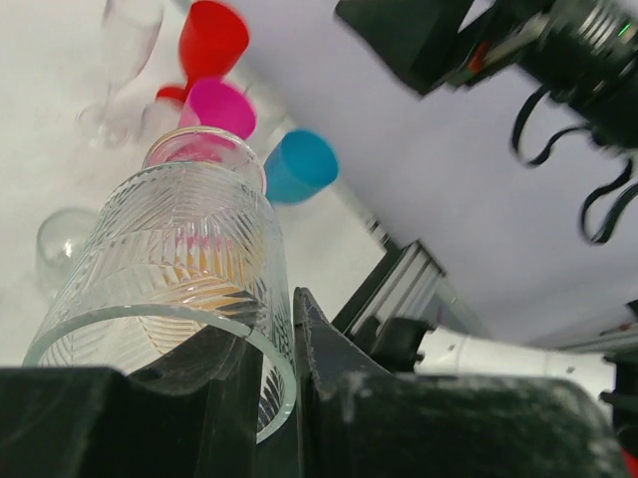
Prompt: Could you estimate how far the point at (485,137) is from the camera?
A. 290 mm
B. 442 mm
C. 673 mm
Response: C. 673 mm

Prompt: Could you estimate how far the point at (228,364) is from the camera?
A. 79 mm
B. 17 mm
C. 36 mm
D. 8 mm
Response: A. 79 mm

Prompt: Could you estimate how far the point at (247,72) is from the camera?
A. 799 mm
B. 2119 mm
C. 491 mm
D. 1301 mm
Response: A. 799 mm

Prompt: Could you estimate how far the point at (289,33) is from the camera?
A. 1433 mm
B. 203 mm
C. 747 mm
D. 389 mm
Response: C. 747 mm

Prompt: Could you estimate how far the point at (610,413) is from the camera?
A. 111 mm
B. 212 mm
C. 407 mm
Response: C. 407 mm

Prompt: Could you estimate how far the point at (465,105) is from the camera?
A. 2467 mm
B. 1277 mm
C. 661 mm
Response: C. 661 mm

